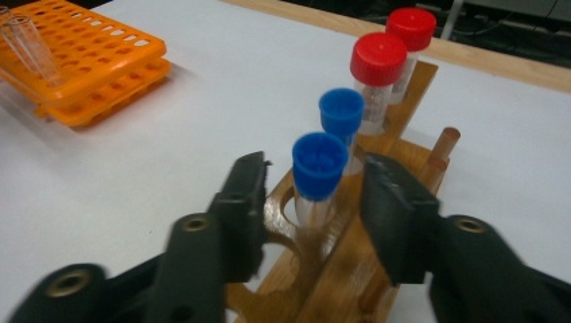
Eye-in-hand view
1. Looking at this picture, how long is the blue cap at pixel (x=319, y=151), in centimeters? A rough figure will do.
around 2 cm
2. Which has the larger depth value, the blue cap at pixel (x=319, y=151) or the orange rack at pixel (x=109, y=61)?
the orange rack
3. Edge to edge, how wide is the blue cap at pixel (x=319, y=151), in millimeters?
around 12 mm
